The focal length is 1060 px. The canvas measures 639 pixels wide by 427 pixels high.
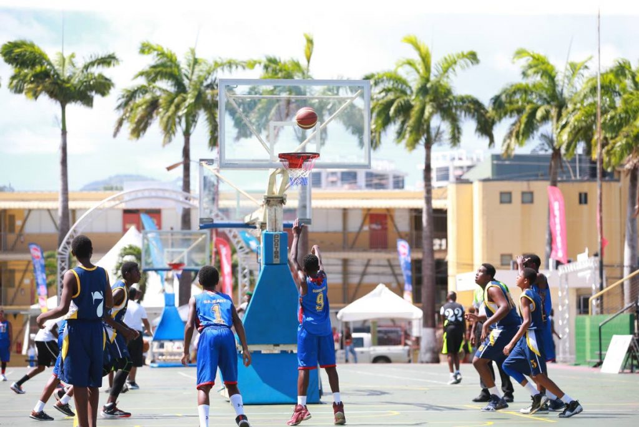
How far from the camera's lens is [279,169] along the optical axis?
15.0 metres

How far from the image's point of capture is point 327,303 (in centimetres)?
1225

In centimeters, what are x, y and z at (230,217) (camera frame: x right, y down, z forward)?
(-232, 11, 2755)

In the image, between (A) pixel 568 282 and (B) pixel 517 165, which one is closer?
(A) pixel 568 282

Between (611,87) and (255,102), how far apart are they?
25.0 m

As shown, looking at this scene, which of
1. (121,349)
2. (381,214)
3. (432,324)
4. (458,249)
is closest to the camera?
(121,349)

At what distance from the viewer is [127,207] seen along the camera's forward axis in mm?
65125

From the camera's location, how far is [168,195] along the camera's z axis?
2247 inches

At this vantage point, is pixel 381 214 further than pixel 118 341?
Yes

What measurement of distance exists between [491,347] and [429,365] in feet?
69.4

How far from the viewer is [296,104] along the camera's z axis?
16297 mm

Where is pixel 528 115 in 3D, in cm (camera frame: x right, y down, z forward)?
(841, -395, 4256)

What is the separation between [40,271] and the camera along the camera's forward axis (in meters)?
41.5

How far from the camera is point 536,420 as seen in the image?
12.2 metres

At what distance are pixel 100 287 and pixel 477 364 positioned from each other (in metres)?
5.50

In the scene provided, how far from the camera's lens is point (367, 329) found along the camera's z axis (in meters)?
60.3

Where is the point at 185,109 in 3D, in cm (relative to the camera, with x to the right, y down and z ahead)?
(-544, -419, 4278)

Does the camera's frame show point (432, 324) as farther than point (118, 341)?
Yes

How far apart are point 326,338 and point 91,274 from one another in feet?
10.4

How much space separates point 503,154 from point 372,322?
740 inches

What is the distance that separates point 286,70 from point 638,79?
12.8m

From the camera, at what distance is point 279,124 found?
52.6 ft

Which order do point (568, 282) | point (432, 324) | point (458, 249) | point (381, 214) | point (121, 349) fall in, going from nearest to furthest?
point (121, 349) → point (568, 282) → point (432, 324) → point (458, 249) → point (381, 214)
